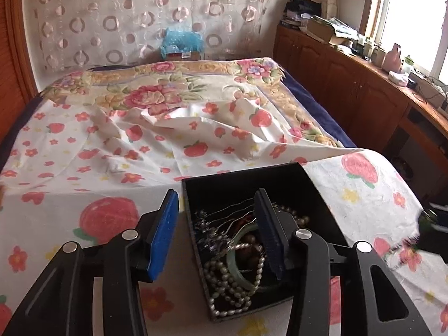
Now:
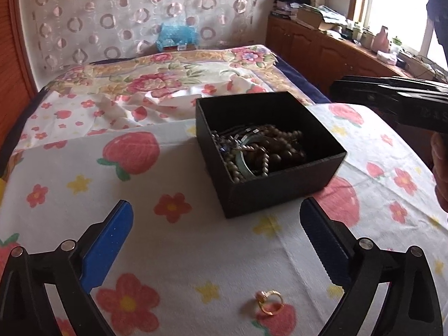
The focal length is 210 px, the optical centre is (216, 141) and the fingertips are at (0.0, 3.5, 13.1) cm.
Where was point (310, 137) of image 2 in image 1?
[315, 221]
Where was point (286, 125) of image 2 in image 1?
[290, 199]
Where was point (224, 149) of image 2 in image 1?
[213, 248]
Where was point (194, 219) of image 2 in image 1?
[176, 319]
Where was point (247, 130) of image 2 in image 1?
[243, 217]
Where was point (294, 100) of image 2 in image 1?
[298, 171]
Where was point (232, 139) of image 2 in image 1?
[223, 235]
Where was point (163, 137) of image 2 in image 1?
[145, 209]
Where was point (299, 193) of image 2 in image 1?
[294, 296]
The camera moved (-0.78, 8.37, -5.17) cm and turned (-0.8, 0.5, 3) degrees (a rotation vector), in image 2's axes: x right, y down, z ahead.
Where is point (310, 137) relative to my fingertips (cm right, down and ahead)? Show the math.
In image 1: (315, 221)
Lens distortion: too large to triangulate
Depth ~ 23.5 cm
Right of the camera ~ 11.2 cm
Down from the camera ~ -0.6 cm
Offset = (right, down, depth) - fingertips = (11.2, -0.6, 23.5) - (0.0, 3.5, 13.1) = (11.2, -4.1, 10.4) cm
Would the fingertips close on that exact spot? no
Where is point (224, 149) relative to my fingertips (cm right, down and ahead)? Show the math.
In image 1: (213, 248)
Lens distortion: too large to triangulate
Depth ~ 22.3 cm
Right of the camera = (x - centre x) * depth / focal length = (224 - 216) * 22.3 / 210 = 0.8 cm
Down from the camera = (y - centre y) * depth / focal length = (149 - 141) * 22.3 / 210 = 0.8 cm
Offset = (right, down, depth) - fingertips = (0.8, 0.8, 22.3) - (0.0, 3.5, 13.1) = (0.8, -2.7, 9.2) cm
Would the fingertips close on that exact spot? no
